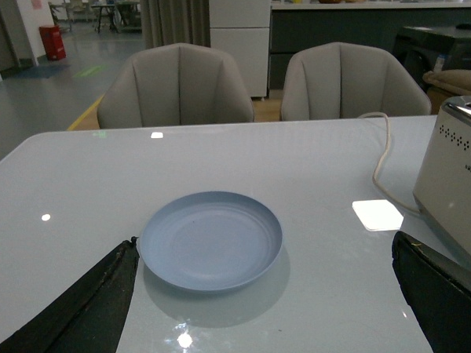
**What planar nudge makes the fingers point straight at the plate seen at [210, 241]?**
Roughly 33 mm left and 249 mm down.

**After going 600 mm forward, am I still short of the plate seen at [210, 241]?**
No

